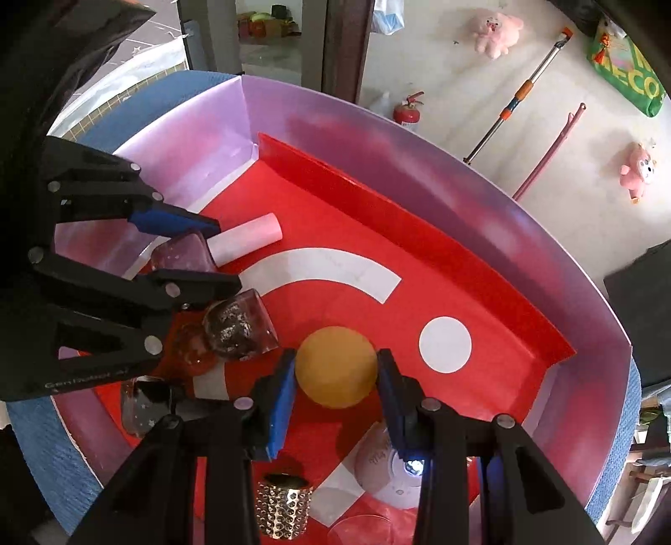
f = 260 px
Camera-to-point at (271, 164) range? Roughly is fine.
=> 0.17 m
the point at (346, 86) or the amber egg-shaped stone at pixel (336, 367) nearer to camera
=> the amber egg-shaped stone at pixel (336, 367)
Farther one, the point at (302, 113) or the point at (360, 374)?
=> the point at (302, 113)
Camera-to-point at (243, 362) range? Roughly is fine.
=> 0.13 m
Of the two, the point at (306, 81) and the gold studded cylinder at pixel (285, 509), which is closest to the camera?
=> the gold studded cylinder at pixel (285, 509)
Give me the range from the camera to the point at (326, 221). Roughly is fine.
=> 0.16 m
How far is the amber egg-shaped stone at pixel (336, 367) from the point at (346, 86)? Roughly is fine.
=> 0.70 m
